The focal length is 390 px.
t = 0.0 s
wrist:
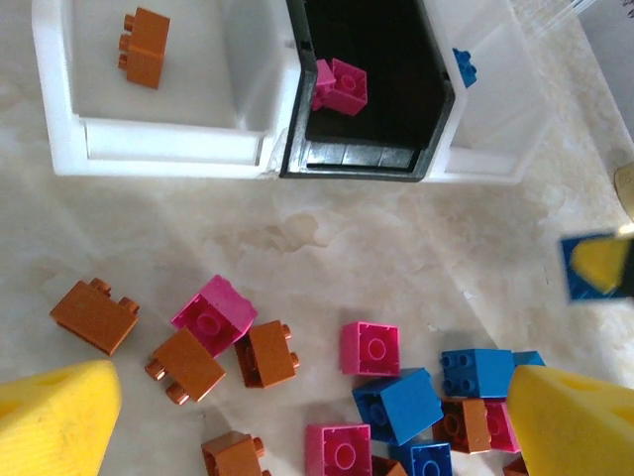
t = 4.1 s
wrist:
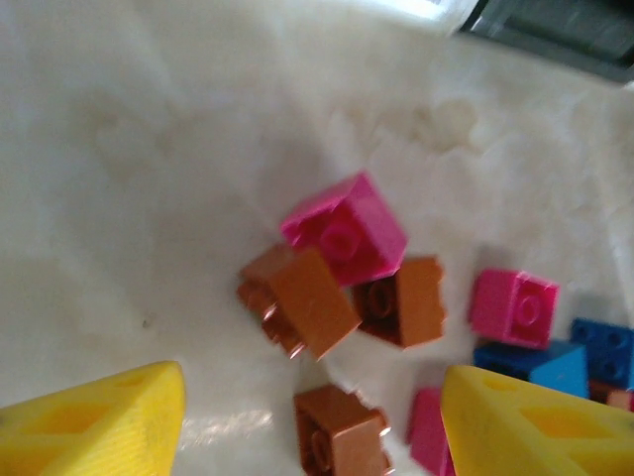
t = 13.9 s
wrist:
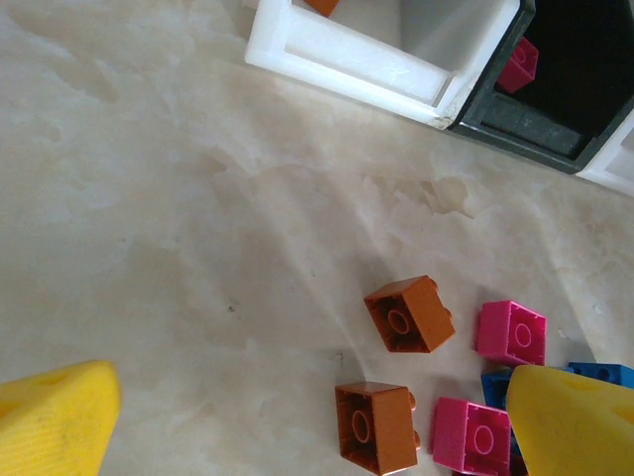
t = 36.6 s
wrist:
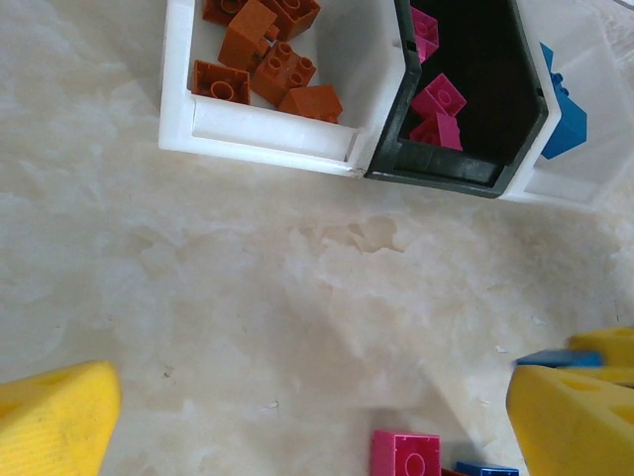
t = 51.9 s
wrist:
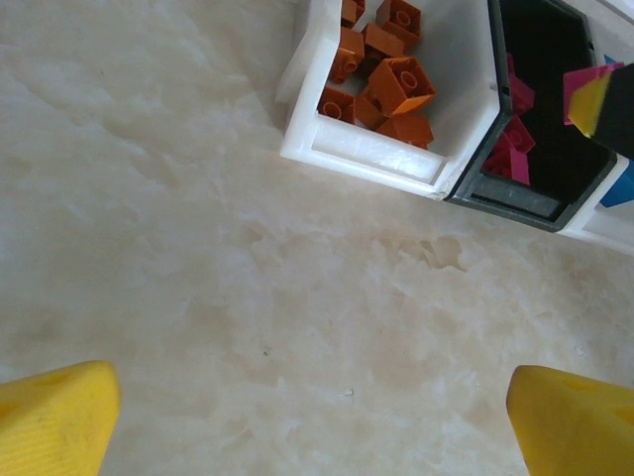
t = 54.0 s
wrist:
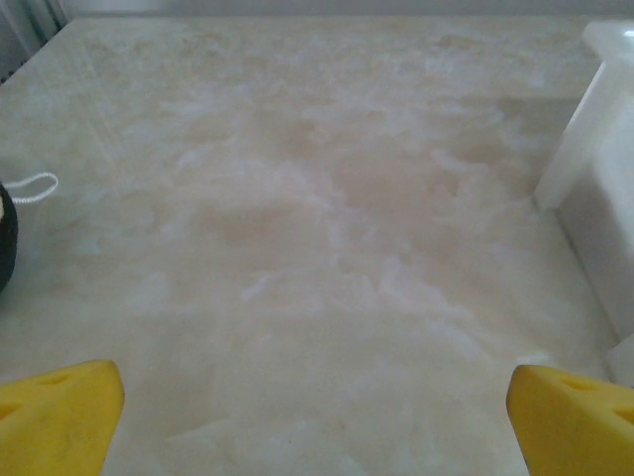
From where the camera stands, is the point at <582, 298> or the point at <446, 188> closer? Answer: the point at <582, 298>
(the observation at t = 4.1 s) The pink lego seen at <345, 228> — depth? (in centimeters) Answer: approx. 13.2 centimetres
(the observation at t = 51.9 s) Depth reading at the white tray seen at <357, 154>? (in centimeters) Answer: approx. 23.4 centimetres
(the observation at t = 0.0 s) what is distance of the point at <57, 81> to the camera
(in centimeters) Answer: approx. 16.8 centimetres
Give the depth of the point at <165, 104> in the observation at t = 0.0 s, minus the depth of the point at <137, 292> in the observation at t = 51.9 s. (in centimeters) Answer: 5.7 centimetres
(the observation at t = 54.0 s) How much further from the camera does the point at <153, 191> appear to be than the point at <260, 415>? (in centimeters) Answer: approx. 7.8 centimetres
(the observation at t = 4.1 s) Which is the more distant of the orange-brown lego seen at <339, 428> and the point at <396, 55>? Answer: the point at <396, 55>
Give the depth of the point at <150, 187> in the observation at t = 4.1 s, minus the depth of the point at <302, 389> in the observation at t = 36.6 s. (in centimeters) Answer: -8.6 centimetres
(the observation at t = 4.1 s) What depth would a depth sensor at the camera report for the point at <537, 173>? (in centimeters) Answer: approx. 21.4 centimetres
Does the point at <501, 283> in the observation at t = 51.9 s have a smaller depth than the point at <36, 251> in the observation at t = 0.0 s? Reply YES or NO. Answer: NO
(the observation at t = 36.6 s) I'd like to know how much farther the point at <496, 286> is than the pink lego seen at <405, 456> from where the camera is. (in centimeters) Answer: approx. 9.6 centimetres
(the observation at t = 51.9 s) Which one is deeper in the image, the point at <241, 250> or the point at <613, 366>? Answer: the point at <613, 366>
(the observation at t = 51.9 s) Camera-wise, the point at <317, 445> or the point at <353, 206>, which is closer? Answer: the point at <317, 445>
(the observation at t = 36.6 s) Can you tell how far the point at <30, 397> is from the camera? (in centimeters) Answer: approx. 7.2 centimetres
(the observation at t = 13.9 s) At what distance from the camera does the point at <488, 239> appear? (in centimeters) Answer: approx. 25.7 centimetres
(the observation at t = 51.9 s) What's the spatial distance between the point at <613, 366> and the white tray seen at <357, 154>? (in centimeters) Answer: approx. 31.3 centimetres
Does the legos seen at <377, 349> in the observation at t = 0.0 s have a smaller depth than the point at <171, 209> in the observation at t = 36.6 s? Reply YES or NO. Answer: NO
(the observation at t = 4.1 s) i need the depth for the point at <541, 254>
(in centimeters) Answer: approx. 21.7 centimetres
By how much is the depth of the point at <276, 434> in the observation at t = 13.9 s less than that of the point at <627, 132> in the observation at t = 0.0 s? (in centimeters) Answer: 41.1 centimetres
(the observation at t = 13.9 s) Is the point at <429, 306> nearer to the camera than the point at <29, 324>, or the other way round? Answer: the point at <29, 324>
